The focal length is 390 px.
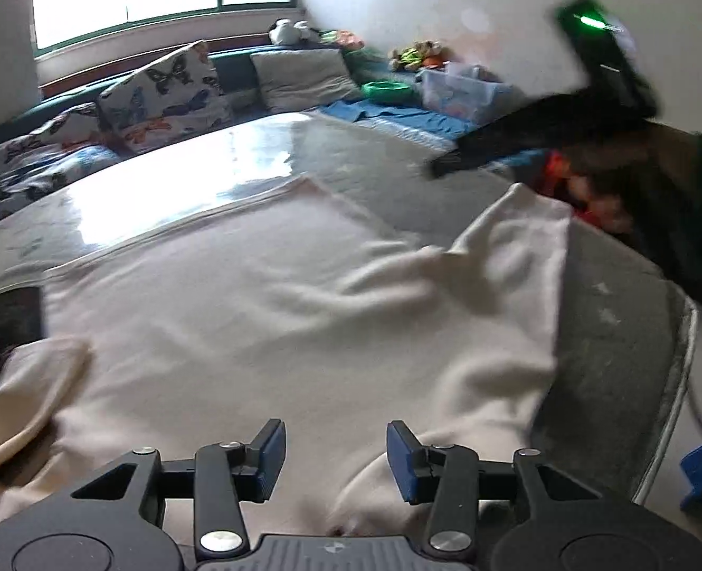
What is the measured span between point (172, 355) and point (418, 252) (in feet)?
0.615

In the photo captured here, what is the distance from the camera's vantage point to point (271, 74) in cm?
198.6

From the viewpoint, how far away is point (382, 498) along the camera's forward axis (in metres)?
0.144

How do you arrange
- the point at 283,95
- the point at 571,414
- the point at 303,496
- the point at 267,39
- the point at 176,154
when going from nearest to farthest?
the point at 303,496 < the point at 571,414 < the point at 176,154 < the point at 283,95 < the point at 267,39

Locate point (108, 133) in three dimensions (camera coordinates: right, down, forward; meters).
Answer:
(-1.146, -0.772, 1.529)

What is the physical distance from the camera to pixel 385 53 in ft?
7.653

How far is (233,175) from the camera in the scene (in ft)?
1.478

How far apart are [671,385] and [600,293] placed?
4.27 inches

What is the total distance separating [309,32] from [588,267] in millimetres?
2459

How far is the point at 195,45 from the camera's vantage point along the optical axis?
64.17 inches

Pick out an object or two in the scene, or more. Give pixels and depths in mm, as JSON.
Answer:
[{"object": "cream sweatshirt", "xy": [271, 310], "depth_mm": 250}, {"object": "grey quilted table", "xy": [614, 299], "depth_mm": 295}]

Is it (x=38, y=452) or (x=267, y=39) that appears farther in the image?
(x=267, y=39)

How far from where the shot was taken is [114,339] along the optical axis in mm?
225

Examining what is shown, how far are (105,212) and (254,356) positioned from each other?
1.042ft

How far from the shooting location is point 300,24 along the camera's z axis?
6.987 ft

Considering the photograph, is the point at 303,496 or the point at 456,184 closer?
the point at 303,496

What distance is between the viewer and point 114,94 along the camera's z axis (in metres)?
1.471

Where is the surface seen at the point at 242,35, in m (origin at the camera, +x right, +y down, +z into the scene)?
(-0.730, -1.787, 2.277)
